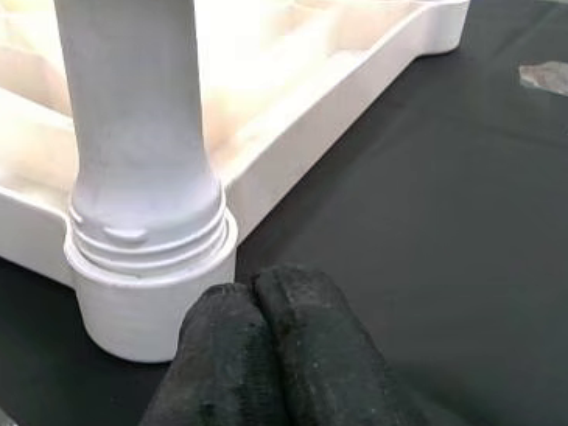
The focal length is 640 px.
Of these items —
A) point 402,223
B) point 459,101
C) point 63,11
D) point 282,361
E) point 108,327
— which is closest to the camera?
point 282,361

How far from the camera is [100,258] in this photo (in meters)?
0.18

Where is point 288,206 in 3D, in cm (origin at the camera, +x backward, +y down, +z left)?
(-30.0, -0.3, -0.1)

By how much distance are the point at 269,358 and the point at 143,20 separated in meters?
0.11

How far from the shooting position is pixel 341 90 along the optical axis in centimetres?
33.4

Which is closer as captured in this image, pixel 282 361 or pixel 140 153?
pixel 282 361

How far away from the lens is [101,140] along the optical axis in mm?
174

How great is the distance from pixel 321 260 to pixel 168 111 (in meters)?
0.11

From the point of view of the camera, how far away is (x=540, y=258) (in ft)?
0.91

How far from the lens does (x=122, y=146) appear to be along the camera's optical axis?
0.17 meters

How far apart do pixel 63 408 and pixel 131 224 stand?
0.07 m

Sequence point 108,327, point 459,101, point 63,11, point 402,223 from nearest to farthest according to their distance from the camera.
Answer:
point 63,11 < point 108,327 < point 402,223 < point 459,101

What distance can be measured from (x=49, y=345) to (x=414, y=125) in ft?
0.83

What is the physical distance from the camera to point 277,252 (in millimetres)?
268

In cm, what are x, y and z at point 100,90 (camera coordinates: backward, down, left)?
(-16.7, -3.3, 5.0)

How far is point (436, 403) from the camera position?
0.675ft

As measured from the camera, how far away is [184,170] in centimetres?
18.5

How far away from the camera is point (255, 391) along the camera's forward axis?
65 millimetres

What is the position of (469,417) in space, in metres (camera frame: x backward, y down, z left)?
(-0.202, 0.064, -0.057)

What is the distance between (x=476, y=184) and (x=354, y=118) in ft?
0.26

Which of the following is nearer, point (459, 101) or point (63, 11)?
point (63, 11)

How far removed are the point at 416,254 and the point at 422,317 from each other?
40 millimetres

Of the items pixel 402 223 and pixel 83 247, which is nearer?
pixel 83 247
